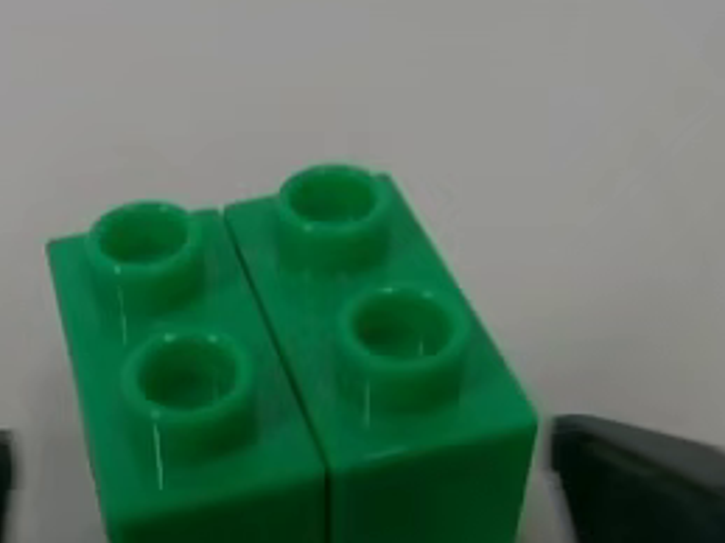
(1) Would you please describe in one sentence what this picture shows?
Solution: Two green toy building bricks with hollow round studs stand side by side on a plain grey surface, with blurry dark shapes at the lower left and right edges.
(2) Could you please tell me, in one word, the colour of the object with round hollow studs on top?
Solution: Green
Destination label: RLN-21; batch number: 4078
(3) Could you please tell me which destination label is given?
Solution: The label is RLN-21.
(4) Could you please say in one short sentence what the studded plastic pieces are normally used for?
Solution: They are normally used for building toy structures by clicking them together.
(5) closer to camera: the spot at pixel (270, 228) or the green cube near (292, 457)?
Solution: The green cube near (292, 457) sits closer.
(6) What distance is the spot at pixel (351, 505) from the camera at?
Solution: Roughly 8.5 cm from the viewpoint.
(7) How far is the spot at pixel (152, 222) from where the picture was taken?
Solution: 10.3 cm.
